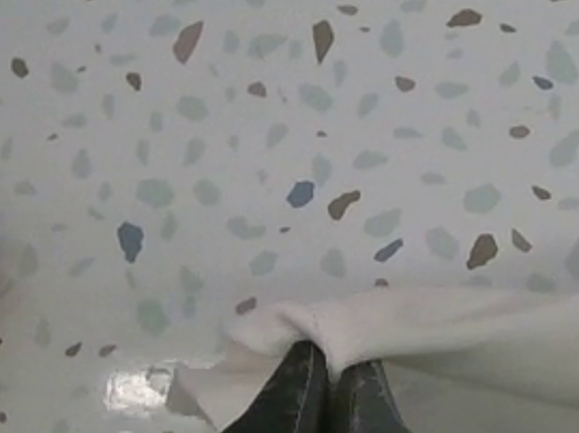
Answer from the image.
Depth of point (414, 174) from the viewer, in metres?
0.422 metres
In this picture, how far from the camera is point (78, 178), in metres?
0.447 metres
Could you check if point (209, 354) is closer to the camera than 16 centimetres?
No
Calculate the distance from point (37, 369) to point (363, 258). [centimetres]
16.5 centimetres
